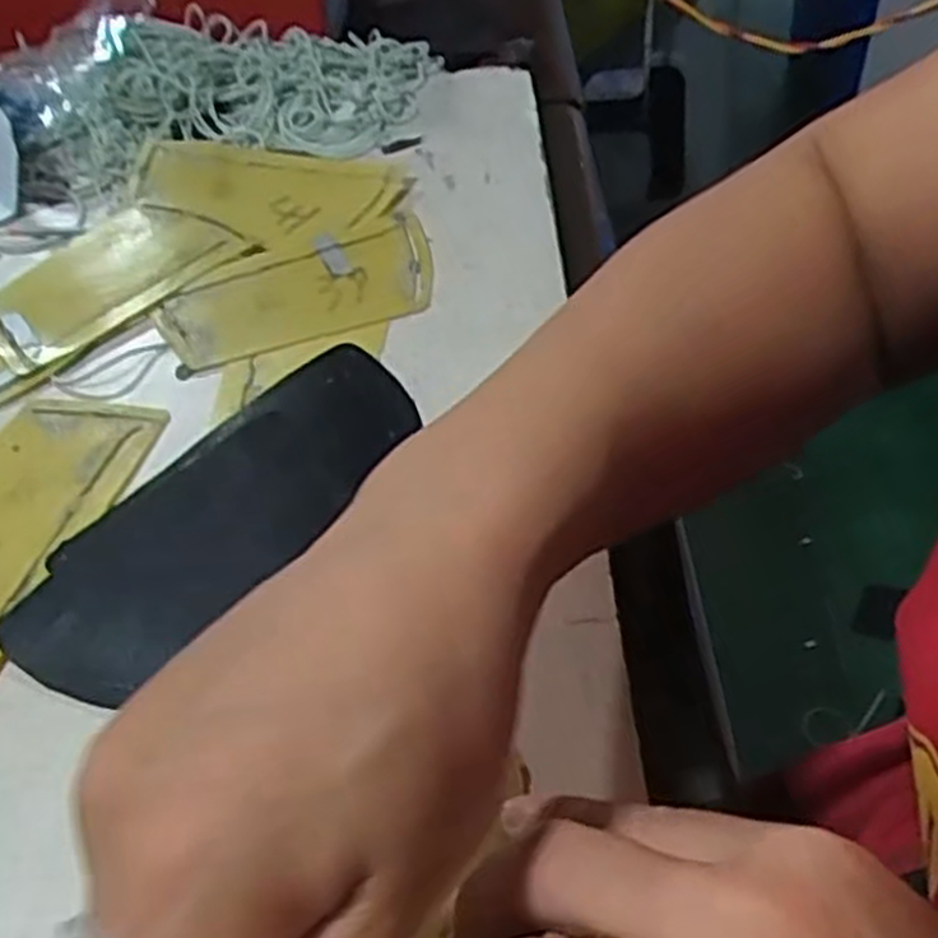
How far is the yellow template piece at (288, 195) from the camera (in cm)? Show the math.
Edges: (138, 174), (398, 202)
Actual span ~ 12.1 cm
Apparent span = sqrt((398 - 138)**2 + (202 - 174)**2) = 262 px
Focal length ~ 980 px
Distance from the camera = focal length * actual span / apparent span = 980 * 12.1 / 262 = 45.3 cm
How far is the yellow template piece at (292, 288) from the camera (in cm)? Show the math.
Edges: (167, 344), (431, 250)
Actual span ~ 11.6 cm
Apparent span = sqrt((431 - 167)**2 + (344 - 250)**2) = 280 px
Distance from the camera = focal length * actual span / apparent span = 980 * 11.6 / 280 = 40.6 cm
